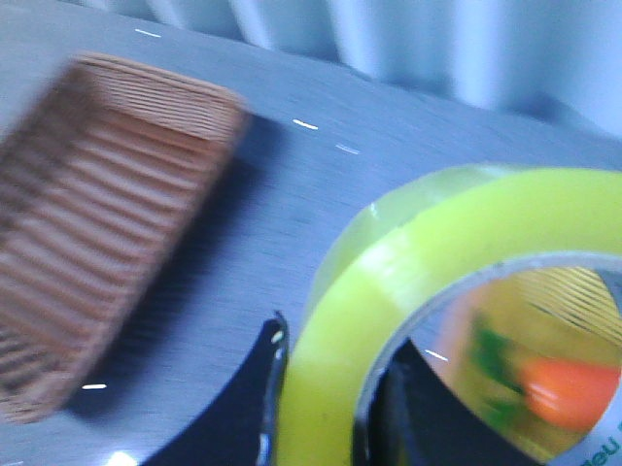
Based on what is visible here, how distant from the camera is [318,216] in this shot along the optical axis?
18.44 inches

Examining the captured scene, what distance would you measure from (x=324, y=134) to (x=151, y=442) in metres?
0.335

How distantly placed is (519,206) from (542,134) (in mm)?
453

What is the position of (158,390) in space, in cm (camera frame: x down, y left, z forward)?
(14.4, 13.3, 40.9)

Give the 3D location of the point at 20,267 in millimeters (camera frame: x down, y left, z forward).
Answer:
(45, 296, 483)

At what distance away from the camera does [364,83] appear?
545 millimetres

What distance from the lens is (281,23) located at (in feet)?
1.887

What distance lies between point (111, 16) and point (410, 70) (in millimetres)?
446

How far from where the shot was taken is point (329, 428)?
7.2 centimetres

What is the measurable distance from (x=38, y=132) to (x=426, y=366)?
56.1cm

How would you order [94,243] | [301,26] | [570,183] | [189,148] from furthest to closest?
[301,26] → [189,148] → [94,243] → [570,183]

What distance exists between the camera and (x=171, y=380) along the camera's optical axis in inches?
16.22

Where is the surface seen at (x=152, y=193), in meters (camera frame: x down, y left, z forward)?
(-0.031, 0.171, 0.500)

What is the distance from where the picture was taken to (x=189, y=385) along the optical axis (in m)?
0.407

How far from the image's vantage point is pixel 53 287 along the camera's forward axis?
46.4cm

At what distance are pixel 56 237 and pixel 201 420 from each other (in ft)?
1.622

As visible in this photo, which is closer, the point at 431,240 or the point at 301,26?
the point at 431,240

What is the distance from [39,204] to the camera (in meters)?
0.520

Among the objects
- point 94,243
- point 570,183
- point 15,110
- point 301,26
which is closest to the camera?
point 570,183

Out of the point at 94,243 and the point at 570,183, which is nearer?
the point at 570,183

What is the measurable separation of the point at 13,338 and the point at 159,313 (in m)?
0.134

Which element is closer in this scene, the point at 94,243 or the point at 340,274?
the point at 340,274

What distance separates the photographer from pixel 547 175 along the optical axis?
0.228 feet
